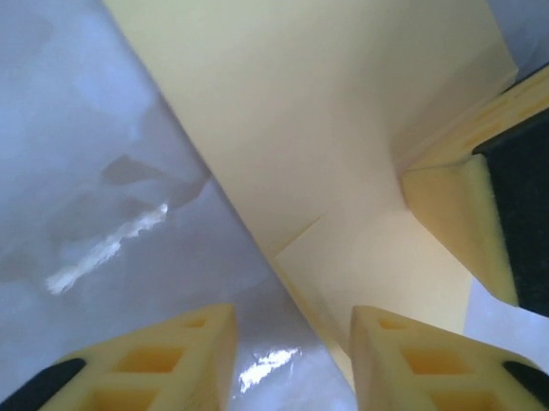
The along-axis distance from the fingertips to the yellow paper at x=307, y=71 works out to 37 mm.
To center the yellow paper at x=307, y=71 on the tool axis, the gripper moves 3 mm to the right and 55 mm up.
